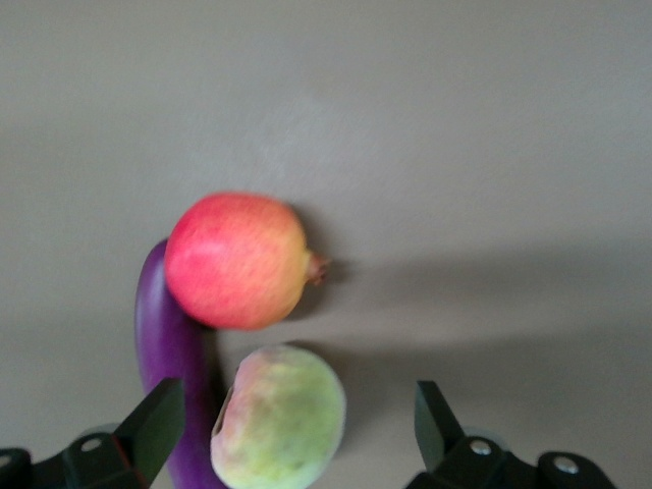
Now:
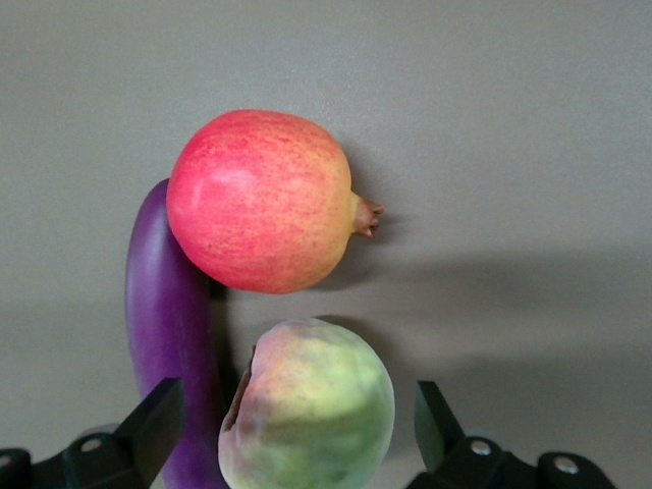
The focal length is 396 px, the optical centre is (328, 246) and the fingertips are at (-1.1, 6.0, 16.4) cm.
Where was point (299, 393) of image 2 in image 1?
[266, 405]
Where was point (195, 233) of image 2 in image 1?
[186, 291]
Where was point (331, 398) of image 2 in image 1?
[290, 408]
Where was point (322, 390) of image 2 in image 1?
[283, 402]
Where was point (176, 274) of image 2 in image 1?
[174, 317]
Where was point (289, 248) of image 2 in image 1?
[255, 300]
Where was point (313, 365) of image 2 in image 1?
[277, 384]
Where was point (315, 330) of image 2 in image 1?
[281, 356]
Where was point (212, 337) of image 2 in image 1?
[205, 361]
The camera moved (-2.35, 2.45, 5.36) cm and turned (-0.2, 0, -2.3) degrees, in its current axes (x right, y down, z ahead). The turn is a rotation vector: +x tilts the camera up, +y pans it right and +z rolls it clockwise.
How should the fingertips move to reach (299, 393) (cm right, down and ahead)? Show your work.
Same point in image 1: (266, 405)
Lens distortion: small
Corrected for the turn = (266, 405) rotated by (0.2, 0, 2.3) degrees = (260, 401)
Parallax in x = 260 − 299 = -39 px
Pixels from centre = 260 − 328 = -68 px
Depth = (focal length × move right − pixels from centre × move ahead) ÷ parallax = (396 × (-2.35) − (-68) × 5.36) ÷ (-39) = (-930.6 − (-364.48)) ÷ (-39) = -566.12 ÷ (-39) = 14.5 cm
Right of the camera = (x − centre x) × depth ÷ focal length = (299 − 328) × 14.5 ÷ 396 = -1.1 cm
Down from the camera = (y − centre y) × depth ÷ focal length = (393 − 246) × 14.5 ÷ 396 = 5.4 cm
Offset = (right, down, depth) − fingertips = (-1.1, 5.4, 14.5) − (-1.1, 6.0, 16.4) = (0.0, -0.6, -1.9) cm
Between the fingers? yes
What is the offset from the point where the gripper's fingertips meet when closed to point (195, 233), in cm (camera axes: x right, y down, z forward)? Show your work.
Same point in image 1: (186, 291)
Lens distortion: small
Corrected for the turn = (186, 291) rotated by (0.2, 0, 2.3) degrees = (184, 284)
Parallax in y = 284 − 233 = 51 px
Pixels from centre = 284 − 246 = 38 px
Depth = (focal length × move down − pixels from centre × move ahead) ÷ parallax = (396 × 2.45 − 38 × 5.36) ÷ 51 = (970.2 − 203.68) ÷ 51 = 766.52 ÷ 51 = 15.0 cm
Right of the camera = (x − centre x) × depth ÷ focal length = (195 − 328) × 15.0 ÷ 396 = -5.0 cm
Down from the camera = (y − centre y) × depth ÷ focal length = (233 − 246) × 15.0 ÷ 396 = -0.5 cm
Offset = (right, down, depth) − fingertips = (-5.0, -0.5, 15.0) − (-1.1, 6.0, 16.4) = (-3.9, -6.5, -1.4) cm
Between the fingers? no
